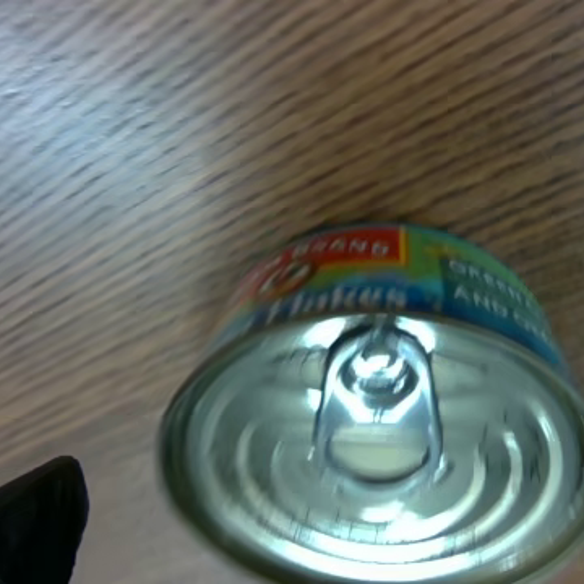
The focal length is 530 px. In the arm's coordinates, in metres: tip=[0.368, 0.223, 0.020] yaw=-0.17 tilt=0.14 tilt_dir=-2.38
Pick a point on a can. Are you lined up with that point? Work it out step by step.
Can: at (385, 448)
Spot straight below the gripper: (337, 483)
Error right in the picture ~ 0.008 m
Error up in the picture ~ 0.014 m
Picture right, in the arm's axes = (cos(yaw), sin(yaw)) = (cos(-0.17), sin(-0.17)) = (0.986, -0.169)
Picture up, in the arm's axes = (-sin(yaw), cos(yaw)) = (0.169, 0.986)
Move = error right * picture right + error up * picture up = 0.008 * (0.986, -0.169) + 0.014 * (0.169, 0.986) = (0.010, 0.012) m
New position = tip + move = (0.368, 0.223) + (0.010, 0.012) = (0.378, 0.235) m
Distance to move = sqrt(0.010**2 + 0.012**2) = 0.016 m
Lined up (within 0.02 m)? 0.016 < 0.02, so yes
